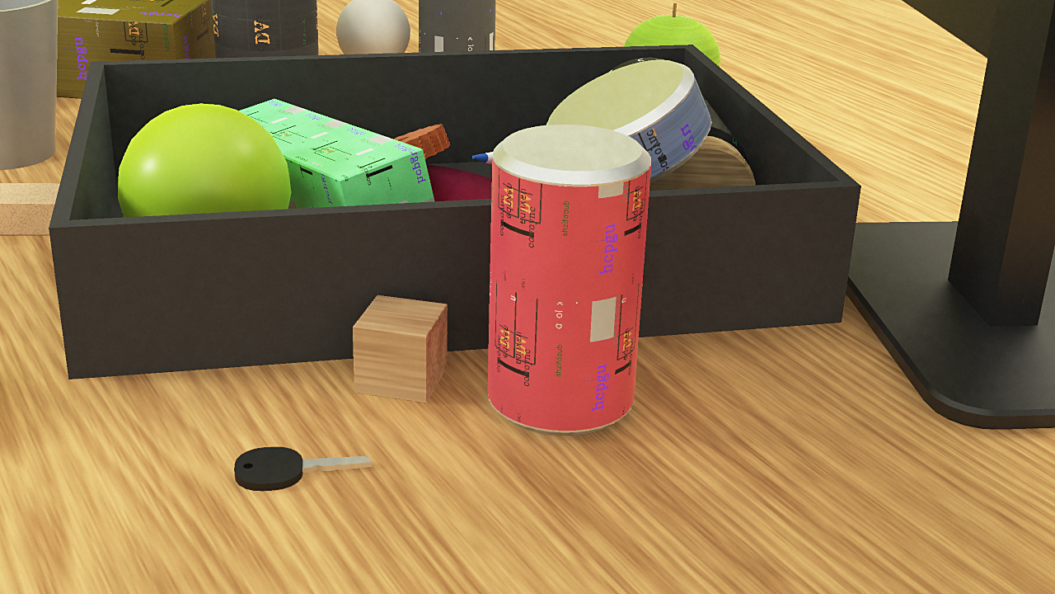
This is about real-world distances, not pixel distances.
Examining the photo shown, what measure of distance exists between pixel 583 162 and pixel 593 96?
190mm

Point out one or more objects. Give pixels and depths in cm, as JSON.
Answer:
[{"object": "ball", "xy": [372, 27], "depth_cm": 104.7}, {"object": "can", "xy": [566, 276], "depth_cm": 55.5}]

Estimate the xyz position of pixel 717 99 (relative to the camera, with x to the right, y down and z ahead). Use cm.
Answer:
(11.6, -12.1, 83.5)

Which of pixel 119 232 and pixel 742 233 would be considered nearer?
pixel 119 232

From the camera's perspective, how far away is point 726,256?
66.9 cm

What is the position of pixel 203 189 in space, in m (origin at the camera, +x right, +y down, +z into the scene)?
(-0.153, -0.051, 0.641)

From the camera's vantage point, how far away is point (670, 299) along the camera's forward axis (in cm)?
67.3

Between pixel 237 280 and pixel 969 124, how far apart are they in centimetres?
60.8

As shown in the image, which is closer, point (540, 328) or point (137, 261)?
point (540, 328)

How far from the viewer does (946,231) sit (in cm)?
79.0

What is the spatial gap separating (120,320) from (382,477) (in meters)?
0.151

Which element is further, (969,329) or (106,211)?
(106,211)

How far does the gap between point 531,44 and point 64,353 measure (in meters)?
0.618

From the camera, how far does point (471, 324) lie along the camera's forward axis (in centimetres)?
65.5

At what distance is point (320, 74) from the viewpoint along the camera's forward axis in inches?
33.24

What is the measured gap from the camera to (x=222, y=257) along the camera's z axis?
61.4cm

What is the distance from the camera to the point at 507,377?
1.926ft

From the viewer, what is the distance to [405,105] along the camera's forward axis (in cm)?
86.4
